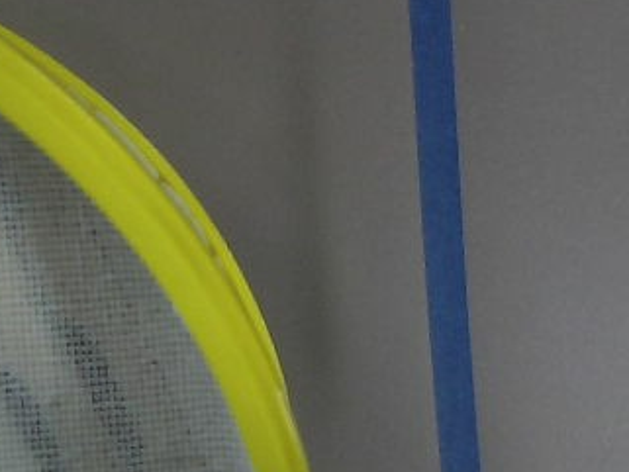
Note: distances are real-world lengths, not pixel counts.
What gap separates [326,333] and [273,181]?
0.040m

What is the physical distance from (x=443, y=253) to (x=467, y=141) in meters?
0.028

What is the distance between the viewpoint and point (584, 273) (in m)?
0.230

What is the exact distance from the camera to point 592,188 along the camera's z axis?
22.9 centimetres

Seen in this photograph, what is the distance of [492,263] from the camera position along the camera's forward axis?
227mm

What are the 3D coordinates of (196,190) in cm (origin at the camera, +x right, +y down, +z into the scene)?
(-2.8, -1.1, 21.7)

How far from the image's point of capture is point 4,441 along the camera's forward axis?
0.175 metres

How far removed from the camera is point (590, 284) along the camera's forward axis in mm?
231

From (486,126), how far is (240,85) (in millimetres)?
61

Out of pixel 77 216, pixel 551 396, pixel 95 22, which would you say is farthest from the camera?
pixel 551 396

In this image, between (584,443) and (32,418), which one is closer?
(32,418)

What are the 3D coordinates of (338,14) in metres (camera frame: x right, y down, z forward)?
(0.005, -0.053, 0.218)

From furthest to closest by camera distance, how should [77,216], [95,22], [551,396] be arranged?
[551,396] > [95,22] > [77,216]

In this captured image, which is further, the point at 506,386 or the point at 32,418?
the point at 506,386

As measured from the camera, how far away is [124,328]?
0.170 meters

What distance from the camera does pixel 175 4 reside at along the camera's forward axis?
0.698ft

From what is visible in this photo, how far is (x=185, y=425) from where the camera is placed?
0.566ft

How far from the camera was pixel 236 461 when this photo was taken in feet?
0.566

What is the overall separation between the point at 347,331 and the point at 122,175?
0.368 ft

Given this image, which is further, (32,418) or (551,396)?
(551,396)

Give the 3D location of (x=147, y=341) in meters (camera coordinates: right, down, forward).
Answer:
(-0.032, 0.020, 0.170)

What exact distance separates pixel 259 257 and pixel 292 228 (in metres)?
0.011

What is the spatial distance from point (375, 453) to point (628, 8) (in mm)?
125
